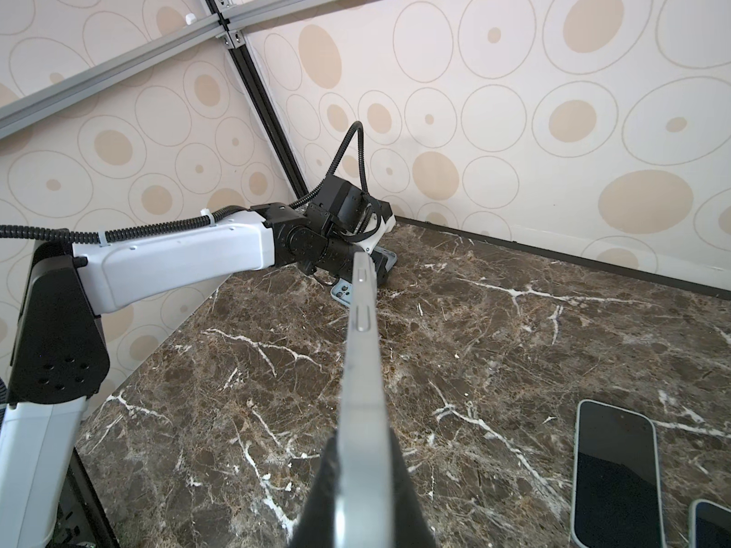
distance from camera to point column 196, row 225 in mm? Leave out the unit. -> 322
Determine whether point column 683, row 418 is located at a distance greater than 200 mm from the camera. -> yes
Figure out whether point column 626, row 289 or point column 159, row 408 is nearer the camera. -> point column 626, row 289
